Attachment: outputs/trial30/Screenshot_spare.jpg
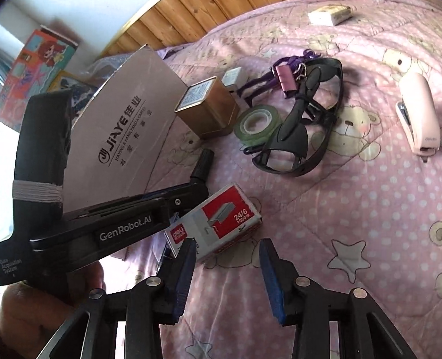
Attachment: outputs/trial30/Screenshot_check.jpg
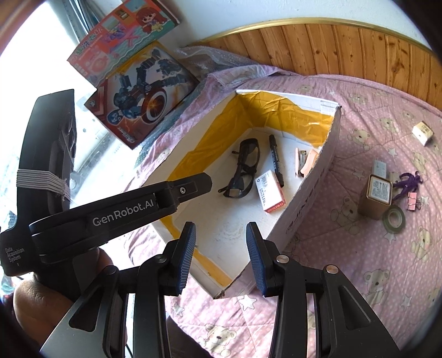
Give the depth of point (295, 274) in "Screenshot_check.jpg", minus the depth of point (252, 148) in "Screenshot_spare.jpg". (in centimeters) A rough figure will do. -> -10
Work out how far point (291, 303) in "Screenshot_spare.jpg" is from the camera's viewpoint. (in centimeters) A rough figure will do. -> 7
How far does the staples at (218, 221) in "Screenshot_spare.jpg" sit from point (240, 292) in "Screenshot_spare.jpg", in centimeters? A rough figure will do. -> 5
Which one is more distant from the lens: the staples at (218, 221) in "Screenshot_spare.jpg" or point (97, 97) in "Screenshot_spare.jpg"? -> point (97, 97) in "Screenshot_spare.jpg"
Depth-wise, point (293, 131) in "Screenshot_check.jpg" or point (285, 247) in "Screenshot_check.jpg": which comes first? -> point (285, 247) in "Screenshot_check.jpg"
